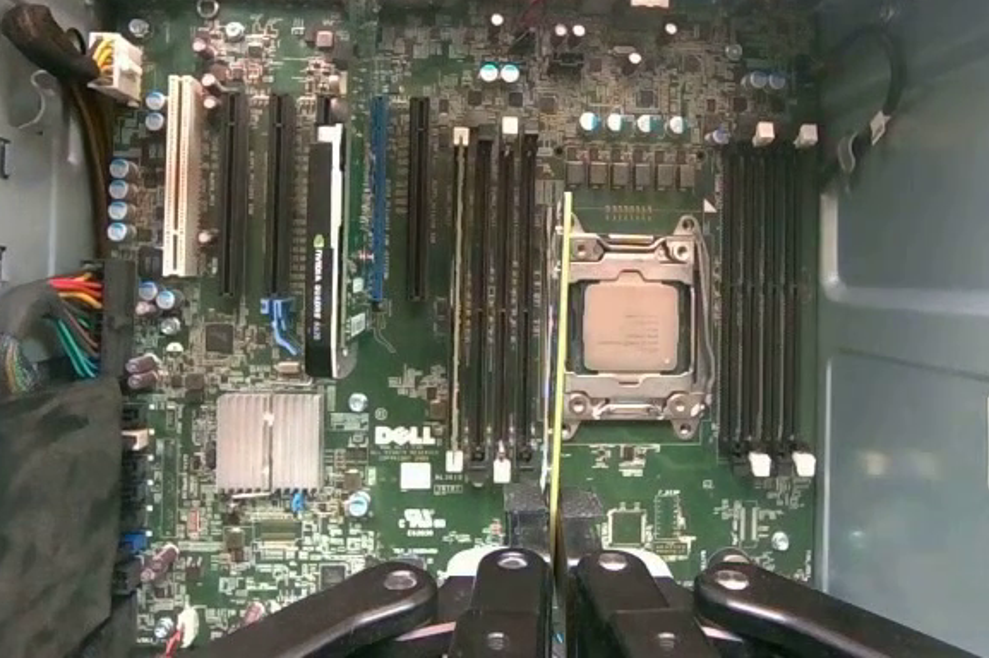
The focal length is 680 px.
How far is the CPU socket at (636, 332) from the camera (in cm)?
30.9
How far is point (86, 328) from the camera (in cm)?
27.2
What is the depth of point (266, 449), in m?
0.29
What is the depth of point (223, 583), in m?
0.30
